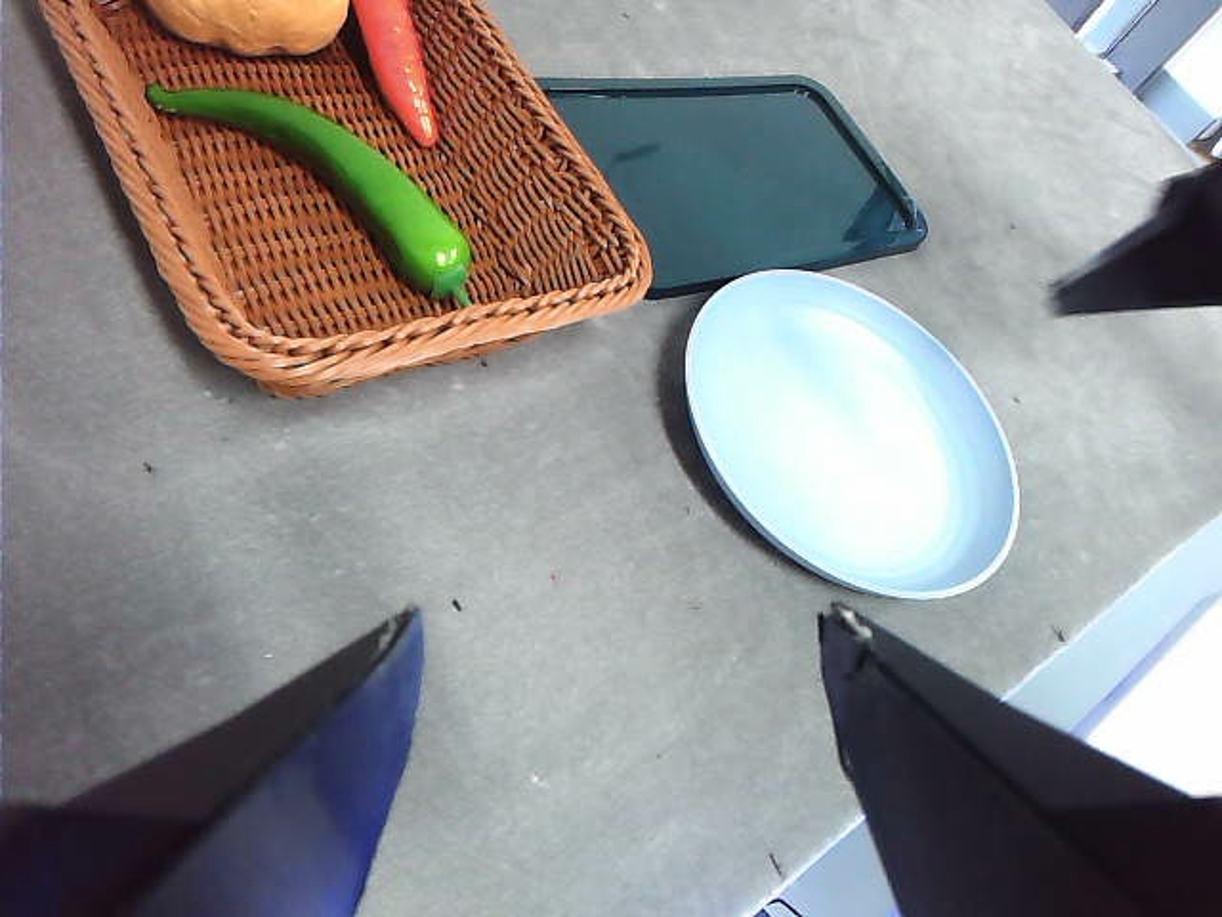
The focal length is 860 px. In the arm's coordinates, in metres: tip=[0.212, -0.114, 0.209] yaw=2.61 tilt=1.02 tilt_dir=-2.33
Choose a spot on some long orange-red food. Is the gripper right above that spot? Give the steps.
Long orange-red food: at (392, 42)
Going straight down, the gripper lands at: (419, 878)
Offset right in the image ≈ -0.069 m
Offset up in the image ≈ 0.361 m
Image right, in the arm's axes = (cos(yaw), sin(yaw)) = (cos(2.61), sin(2.61)) = (-0.862, 0.507)
Image up, in the arm's axes = (-sin(yaw), cos(yaw)) = (-0.507, -0.862)
Move = offset right × image right + offset up × image up = -0.069 × (-0.862, 0.507) + 0.361 × (-0.507, -0.862) = (-0.124, -0.346) m
New position = tip + move = (0.212, -0.114) + (-0.124, -0.346) = (0.088, -0.460) m
Distance to move = √((-0.124)² + (-0.346)²) = 0.368 m
Lined up (within 0.02 m)? 0.368 ≥ 0.02, so no
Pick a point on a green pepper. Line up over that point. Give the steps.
Green pepper: at (417, 237)
Going straight down, the gripper lands at: (419, 878)
Offset right in the image ≈ -0.040 m
Offset up in the image ≈ 0.238 m
Image right, in the arm's axes = (cos(yaw), sin(yaw)) = (cos(2.61), sin(2.61)) = (-0.862, 0.507)
Image up, in the arm's axes = (-sin(yaw), cos(yaw)) = (-0.507, -0.862)
Move = offset right × image right + offset up × image up = -0.040 × (-0.862, 0.507) + 0.238 × (-0.507, -0.862) = (-0.086, -0.225) m
New position = tip + move = (0.212, -0.114) + (-0.086, -0.225) = (0.126, -0.339) m
Distance to move = √((-0.086)² + (-0.225)²) = 0.241 m
Lined up already (within 0.02 m)? 0.241 ≥ 0.02, so no
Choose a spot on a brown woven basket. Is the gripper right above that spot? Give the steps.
Brown woven basket: at (287, 291)
Going straight down, the gripper lands at: (419, 878)
Offset right in the image ≈ -0.088 m
Offset up in the image ≈ 0.219 m
Image right, in the arm's axes = (cos(yaw), sin(yaw)) = (cos(2.61), sin(2.61)) = (-0.862, 0.507)
Image up, in the arm's axes = (-sin(yaw), cos(yaw)) = (-0.507, -0.862)
Move = offset right × image right + offset up × image up = -0.088 × (-0.862, 0.507) + 0.219 × (-0.507, -0.862) = (-0.035, -0.233) m
New position = tip + move = (0.212, -0.114) + (-0.035, -0.233) = (0.177, -0.347) m
Distance to move = √((-0.035)² + (-0.233)²) = 0.236 m
Lined up (within 0.02 m)? 0.236 ≥ 0.02, so no
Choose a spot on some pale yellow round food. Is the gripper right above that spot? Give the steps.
Pale yellow round food: at (235, 33)
Going straight down, the gripper lands at: (419, 878)
Offset right in the image ≈ -0.137 m
Offset up in the image ≈ 0.342 m
Image right, in the arm's axes = (cos(yaw), sin(yaw)) = (cos(2.61), sin(2.61)) = (-0.862, 0.507)
Image up, in the arm's axes = (-sin(yaw), cos(yaw)) = (-0.507, -0.862)
Move = offset right × image right + offset up × image up = -0.137 × (-0.862, 0.507) + 0.342 × (-0.507, -0.862) = (-0.055, -0.364) m
New position = tip + move = (0.212, -0.114) + (-0.055, -0.364) = (0.157, -0.478) m
Distance to move = √((-0.055)² + (-0.364)²) = 0.368 m
Lined up (within 0.02 m)? 0.368 ≥ 0.02, so no
